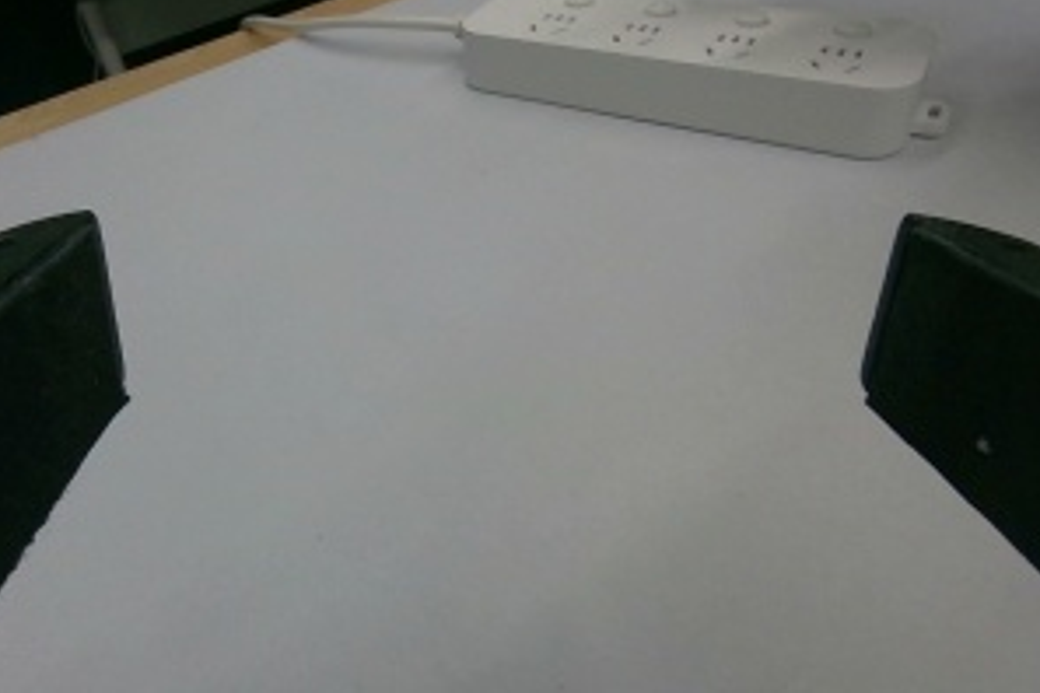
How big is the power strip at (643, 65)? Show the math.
Physical size ≈ 19.5 cm
Edge pixels: (468, 48), (918, 92)
Apparent size = √((918 - 468)² + (92 - 48)²) = 452 px
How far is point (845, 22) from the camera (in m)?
0.328
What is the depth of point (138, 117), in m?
0.425
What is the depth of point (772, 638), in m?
0.167
